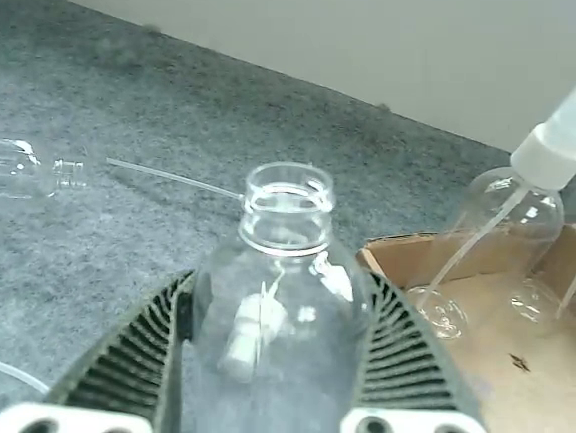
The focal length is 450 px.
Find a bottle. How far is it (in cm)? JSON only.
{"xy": [282, 307], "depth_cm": 10.2}
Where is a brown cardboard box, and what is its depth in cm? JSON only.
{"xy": [534, 400], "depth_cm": 22.4}
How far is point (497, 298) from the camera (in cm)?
27.1
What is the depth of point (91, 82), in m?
0.367
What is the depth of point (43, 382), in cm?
18.6
